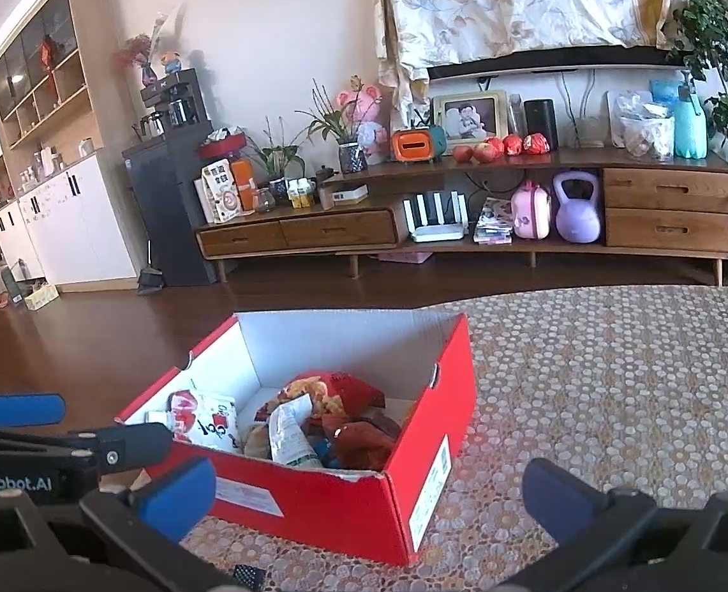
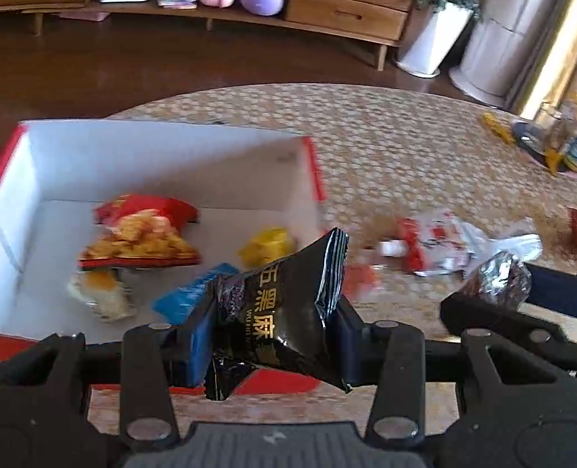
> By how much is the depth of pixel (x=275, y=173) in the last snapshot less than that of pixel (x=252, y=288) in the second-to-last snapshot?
1977 millimeters.
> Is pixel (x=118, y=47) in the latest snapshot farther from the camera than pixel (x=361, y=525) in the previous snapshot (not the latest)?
Yes.
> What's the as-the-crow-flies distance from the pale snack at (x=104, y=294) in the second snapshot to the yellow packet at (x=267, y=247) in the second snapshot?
Roughly 149 millimeters.
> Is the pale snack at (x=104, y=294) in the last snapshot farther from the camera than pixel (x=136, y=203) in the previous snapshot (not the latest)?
No.
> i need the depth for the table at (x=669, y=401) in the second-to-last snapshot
Roughly 399 millimeters.
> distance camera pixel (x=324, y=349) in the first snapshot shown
Roughly 520 millimeters.
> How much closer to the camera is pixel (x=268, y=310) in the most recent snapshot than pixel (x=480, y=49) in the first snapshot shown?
1562 millimeters.
